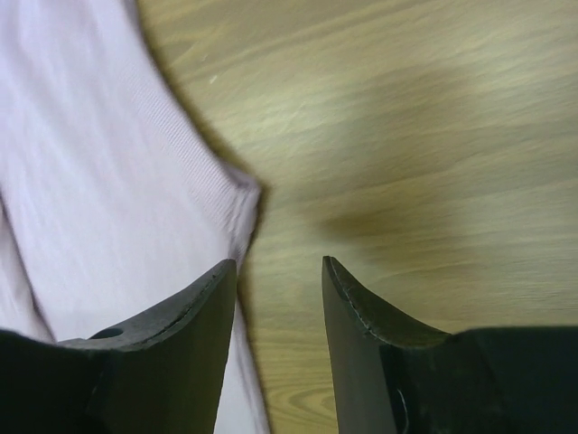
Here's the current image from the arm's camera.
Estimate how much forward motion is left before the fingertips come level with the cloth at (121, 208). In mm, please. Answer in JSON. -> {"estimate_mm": 67}
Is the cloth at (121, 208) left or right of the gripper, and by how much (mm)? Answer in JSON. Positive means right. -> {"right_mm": -100}
